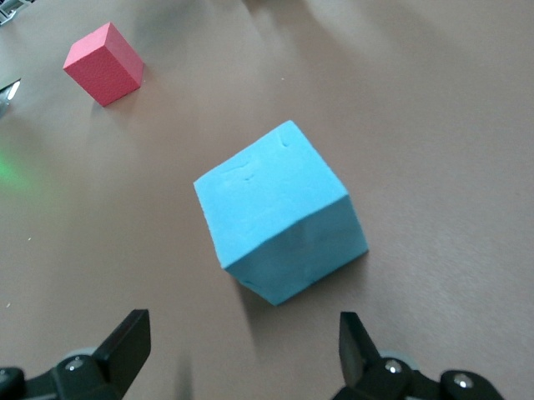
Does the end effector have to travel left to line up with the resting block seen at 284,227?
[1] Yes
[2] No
2
